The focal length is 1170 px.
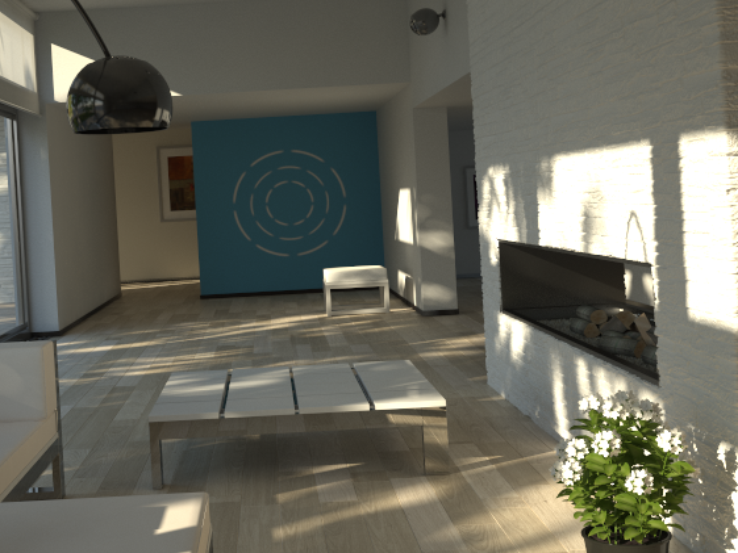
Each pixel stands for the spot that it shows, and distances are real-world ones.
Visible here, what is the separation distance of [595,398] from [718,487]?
45 cm

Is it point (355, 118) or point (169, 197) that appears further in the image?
point (169, 197)

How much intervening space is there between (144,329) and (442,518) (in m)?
7.29

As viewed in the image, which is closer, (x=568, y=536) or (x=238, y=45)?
(x=568, y=536)

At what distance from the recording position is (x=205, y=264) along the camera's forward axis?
46.8 ft

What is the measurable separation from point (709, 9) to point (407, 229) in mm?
8650

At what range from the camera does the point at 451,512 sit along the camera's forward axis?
14.1 ft

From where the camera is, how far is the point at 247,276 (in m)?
14.3

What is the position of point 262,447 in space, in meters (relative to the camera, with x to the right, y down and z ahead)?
(-0.51, 0.81, 5.53)

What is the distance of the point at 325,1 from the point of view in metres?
10.8

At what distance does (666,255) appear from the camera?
12.5ft

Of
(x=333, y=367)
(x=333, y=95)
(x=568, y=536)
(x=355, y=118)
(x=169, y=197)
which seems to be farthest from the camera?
(x=169, y=197)

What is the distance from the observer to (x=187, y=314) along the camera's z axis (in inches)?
487

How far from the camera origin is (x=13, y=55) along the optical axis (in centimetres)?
957

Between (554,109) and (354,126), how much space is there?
936cm

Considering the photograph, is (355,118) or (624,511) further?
(355,118)

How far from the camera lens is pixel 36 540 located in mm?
2788

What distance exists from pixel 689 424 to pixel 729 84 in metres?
1.08

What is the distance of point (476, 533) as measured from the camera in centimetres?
403

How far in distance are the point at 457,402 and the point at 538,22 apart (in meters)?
2.22

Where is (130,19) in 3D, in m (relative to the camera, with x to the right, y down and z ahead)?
(-2.22, -2.41, 10.63)

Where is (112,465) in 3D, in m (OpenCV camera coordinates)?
(-1.16, 0.86, 5.26)

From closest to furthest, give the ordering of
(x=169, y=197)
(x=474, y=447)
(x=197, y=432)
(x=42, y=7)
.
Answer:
(x=197, y=432)
(x=474, y=447)
(x=42, y=7)
(x=169, y=197)
